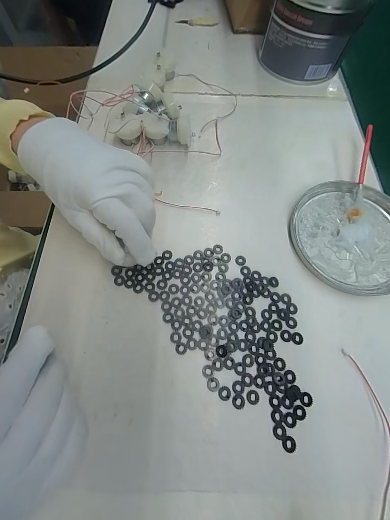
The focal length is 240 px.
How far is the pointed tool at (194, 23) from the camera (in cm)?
42.0
